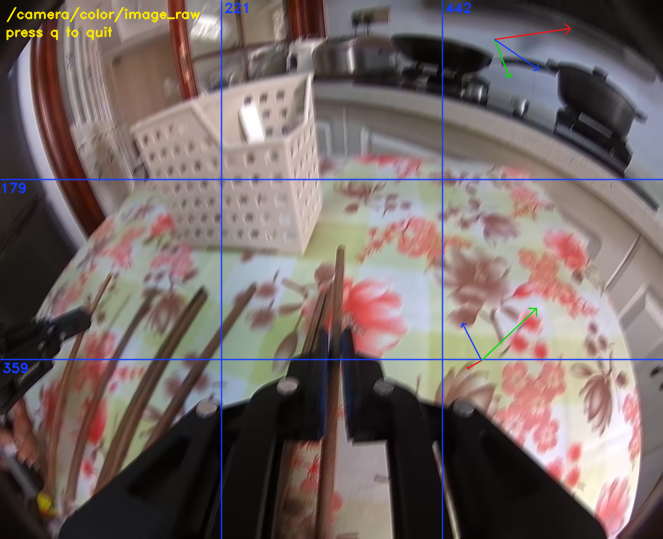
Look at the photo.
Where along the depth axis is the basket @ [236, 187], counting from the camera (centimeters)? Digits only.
18.2
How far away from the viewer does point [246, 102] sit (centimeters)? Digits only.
19.3
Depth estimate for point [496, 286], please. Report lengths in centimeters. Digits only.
18.9
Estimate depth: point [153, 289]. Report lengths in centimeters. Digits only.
21.5
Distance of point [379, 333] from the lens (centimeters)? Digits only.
17.2
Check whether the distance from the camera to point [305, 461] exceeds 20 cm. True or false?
false
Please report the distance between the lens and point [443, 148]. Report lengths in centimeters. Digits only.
45.1
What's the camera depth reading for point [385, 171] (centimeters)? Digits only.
34.2
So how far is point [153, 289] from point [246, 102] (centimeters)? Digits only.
20.7
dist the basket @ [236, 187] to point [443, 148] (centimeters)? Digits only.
44.8
